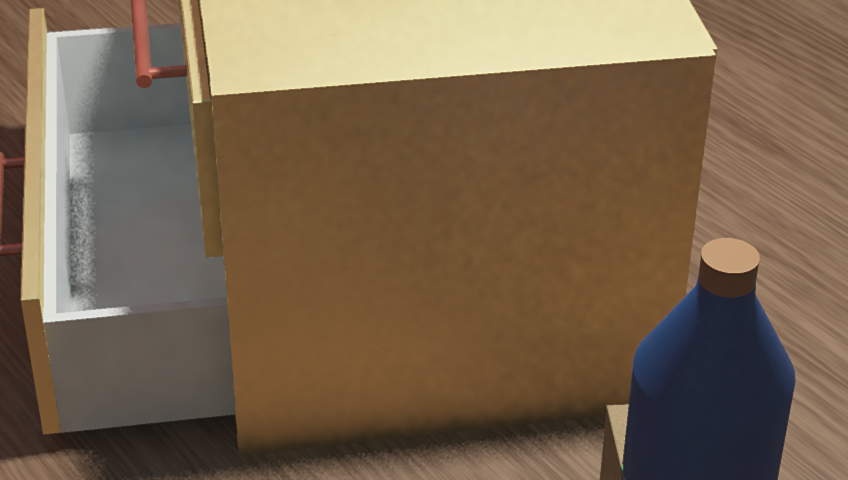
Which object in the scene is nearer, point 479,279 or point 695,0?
point 479,279

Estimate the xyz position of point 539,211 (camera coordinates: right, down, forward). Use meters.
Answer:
(0.075, -0.019, 1.141)

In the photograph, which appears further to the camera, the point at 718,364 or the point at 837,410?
the point at 837,410

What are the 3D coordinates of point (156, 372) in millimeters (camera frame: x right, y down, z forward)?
(-184, 91, 1203)

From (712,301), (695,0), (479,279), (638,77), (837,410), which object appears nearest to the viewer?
(712,301)

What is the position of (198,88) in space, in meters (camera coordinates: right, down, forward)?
(-0.140, -0.094, 1.088)

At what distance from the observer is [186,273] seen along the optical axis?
1361mm

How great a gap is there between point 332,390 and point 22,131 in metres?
0.497

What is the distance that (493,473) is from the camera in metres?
1.215

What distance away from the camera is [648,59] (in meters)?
1.085

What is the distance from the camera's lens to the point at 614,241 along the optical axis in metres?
1.167

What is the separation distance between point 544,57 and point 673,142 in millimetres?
107

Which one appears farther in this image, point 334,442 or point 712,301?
point 334,442

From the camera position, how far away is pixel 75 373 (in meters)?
1.192

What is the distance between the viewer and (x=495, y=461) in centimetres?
122.5

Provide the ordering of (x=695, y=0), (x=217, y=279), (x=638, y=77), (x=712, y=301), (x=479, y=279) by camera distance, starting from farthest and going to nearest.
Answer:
1. (x=695, y=0)
2. (x=217, y=279)
3. (x=479, y=279)
4. (x=638, y=77)
5. (x=712, y=301)

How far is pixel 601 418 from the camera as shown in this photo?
126.1 cm

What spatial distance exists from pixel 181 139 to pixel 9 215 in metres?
0.161

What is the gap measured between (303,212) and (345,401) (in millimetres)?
167

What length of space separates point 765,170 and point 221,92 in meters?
0.625

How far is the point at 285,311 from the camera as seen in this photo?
115.6cm

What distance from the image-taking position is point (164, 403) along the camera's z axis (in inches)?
48.07

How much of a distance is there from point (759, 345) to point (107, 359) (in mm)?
478
